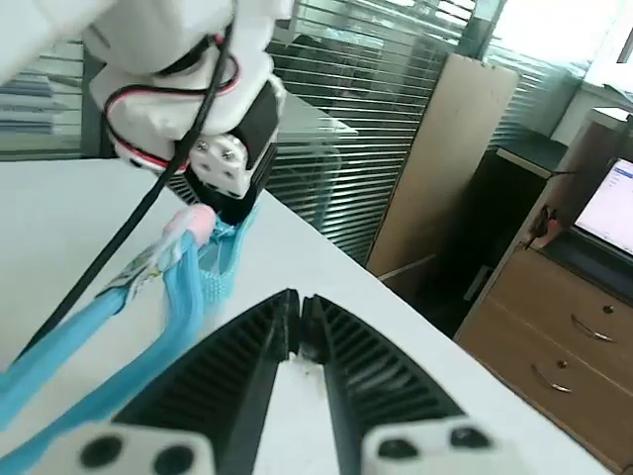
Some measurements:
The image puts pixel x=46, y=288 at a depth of 409 millimeters.
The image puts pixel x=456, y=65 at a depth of 1321 millimeters.
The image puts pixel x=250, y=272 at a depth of 525 millimeters.
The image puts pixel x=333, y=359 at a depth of 106 millimeters.
